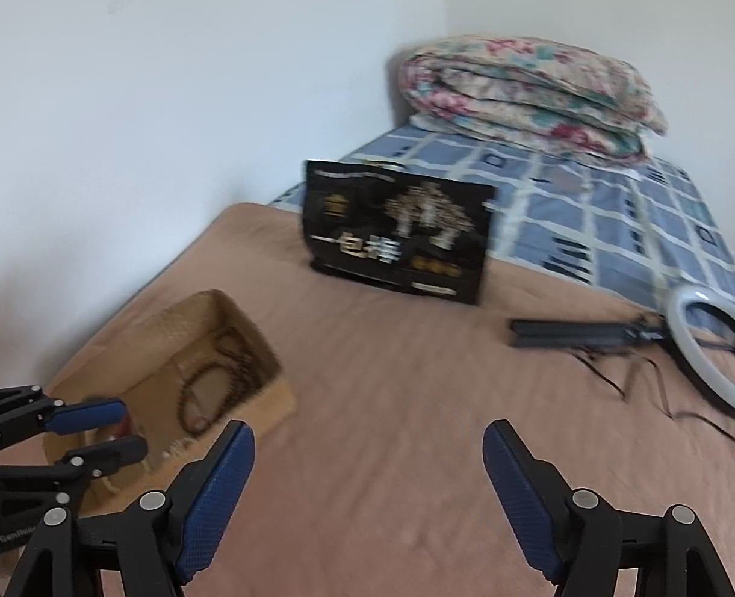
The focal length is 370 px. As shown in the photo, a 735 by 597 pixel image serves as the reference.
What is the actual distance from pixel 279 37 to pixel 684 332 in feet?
2.712

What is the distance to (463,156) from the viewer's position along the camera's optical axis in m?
0.841

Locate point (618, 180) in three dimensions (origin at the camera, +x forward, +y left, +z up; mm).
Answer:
(766, -647, 319)

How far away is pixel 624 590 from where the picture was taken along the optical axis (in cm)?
17.5

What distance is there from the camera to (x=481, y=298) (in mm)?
445

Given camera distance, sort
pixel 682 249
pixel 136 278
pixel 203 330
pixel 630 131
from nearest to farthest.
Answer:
pixel 203 330
pixel 136 278
pixel 682 249
pixel 630 131

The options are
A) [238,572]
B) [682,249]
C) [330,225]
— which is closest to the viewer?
[238,572]

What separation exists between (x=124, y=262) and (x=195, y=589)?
461mm

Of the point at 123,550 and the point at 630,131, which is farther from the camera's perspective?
the point at 630,131

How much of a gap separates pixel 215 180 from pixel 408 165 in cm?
43.0

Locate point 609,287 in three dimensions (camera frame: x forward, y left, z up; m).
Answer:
(0.470, -0.361, 0.023)

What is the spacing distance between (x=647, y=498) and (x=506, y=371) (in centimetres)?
20.5

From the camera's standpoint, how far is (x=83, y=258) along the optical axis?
41.2 centimetres

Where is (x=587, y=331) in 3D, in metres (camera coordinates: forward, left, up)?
(0.369, -0.251, -0.034)

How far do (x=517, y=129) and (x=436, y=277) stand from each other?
0.713m

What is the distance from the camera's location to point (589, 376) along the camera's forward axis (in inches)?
13.68

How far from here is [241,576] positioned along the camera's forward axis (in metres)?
0.222

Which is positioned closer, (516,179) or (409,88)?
(516,179)

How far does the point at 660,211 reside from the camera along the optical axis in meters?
0.667

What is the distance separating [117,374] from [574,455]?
0.487 metres

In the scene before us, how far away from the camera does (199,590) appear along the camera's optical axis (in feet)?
0.686

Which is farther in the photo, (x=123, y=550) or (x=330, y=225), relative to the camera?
(x=330, y=225)

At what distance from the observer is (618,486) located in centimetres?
25.0
